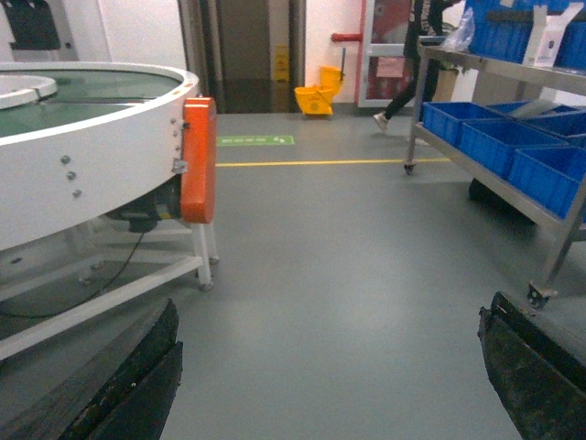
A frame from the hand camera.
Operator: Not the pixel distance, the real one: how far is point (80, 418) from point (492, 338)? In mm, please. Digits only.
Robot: 96
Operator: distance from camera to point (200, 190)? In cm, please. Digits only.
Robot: 126.2
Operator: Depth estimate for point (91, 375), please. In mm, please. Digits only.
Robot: 70
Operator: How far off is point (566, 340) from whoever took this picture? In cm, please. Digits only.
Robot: 8.3
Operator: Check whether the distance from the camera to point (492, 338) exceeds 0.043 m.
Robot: yep
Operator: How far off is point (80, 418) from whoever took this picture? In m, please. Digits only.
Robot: 0.065
